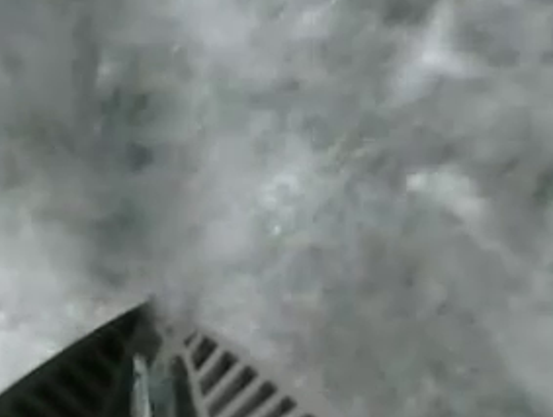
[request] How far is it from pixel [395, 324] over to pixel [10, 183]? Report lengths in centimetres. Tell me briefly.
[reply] distance from pixel [395, 324] to pixel [10, 183] is roughly 6.6 centimeters
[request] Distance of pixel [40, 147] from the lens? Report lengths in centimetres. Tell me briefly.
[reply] Pixel [40, 147] has a depth from the camera of 13.0 centimeters.
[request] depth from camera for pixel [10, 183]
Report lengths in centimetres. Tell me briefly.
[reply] The range from the camera to pixel [10, 183] is 13.1 centimeters.
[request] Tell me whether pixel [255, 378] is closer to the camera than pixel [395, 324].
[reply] yes
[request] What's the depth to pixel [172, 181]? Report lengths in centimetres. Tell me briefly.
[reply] The camera is separated from pixel [172, 181] by 13.4 centimeters.
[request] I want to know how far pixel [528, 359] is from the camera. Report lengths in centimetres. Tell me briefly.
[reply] The depth of pixel [528, 359] is 15.2 centimeters.
